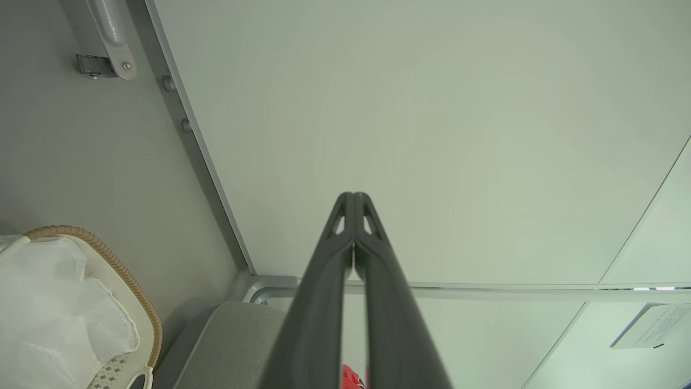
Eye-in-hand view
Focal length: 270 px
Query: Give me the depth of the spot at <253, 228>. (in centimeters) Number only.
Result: 81.0
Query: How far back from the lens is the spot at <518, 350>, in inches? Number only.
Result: 40.8
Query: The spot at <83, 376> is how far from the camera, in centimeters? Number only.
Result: 36.3
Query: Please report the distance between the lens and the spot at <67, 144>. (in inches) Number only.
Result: 16.3
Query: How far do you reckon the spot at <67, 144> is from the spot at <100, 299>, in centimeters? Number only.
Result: 26.4
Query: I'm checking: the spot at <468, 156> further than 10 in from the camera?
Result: Yes.
